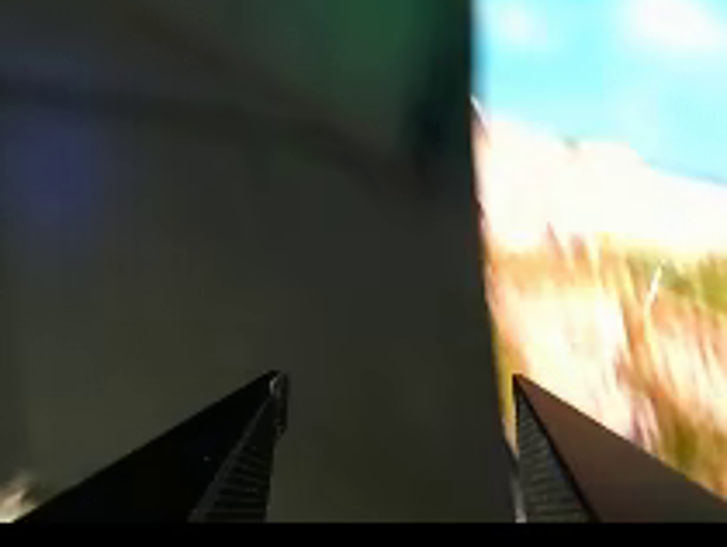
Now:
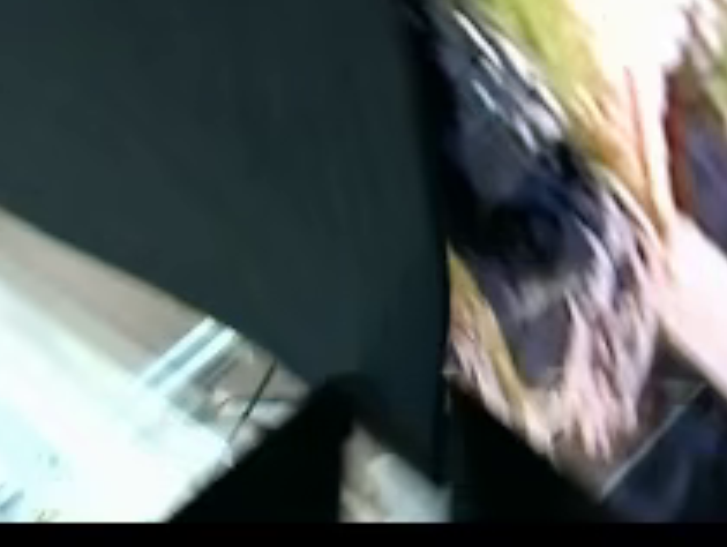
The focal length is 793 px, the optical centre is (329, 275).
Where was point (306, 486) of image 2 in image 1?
on the gripper
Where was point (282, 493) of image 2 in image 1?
on the gripper
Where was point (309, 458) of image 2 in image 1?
on the gripper
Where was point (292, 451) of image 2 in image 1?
on the gripper
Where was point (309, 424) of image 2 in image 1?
on the gripper
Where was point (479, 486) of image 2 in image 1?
on the gripper
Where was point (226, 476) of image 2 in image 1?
on the gripper
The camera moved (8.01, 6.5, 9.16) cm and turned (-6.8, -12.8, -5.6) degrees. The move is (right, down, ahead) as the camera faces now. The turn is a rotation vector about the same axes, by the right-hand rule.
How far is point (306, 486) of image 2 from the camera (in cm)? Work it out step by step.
In image 1: it moves with the camera, so can't triangulate
Estimated depth ≈ 11.3 cm
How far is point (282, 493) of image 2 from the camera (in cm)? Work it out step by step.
In image 1: it moves with the camera, so can't triangulate
Estimated depth ≈ 11.0 cm
